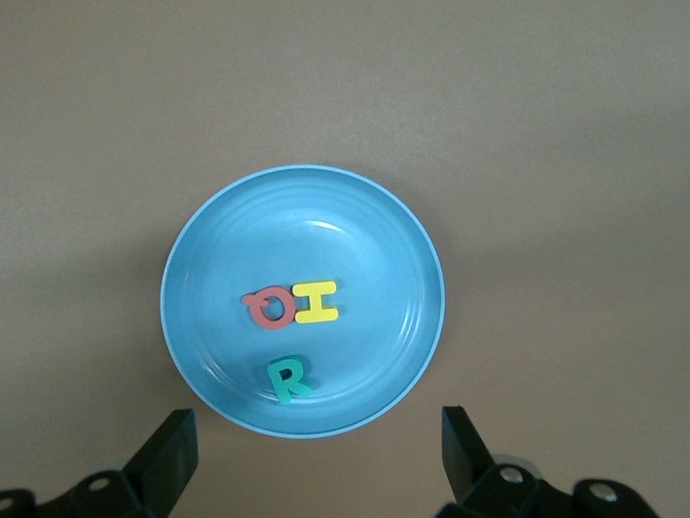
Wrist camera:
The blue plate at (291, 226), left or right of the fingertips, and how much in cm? 2.8 cm left
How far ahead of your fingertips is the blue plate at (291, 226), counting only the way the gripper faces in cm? 14.5 cm
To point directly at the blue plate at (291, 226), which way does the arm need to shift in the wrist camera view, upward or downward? Up
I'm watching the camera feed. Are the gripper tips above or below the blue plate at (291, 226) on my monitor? Below
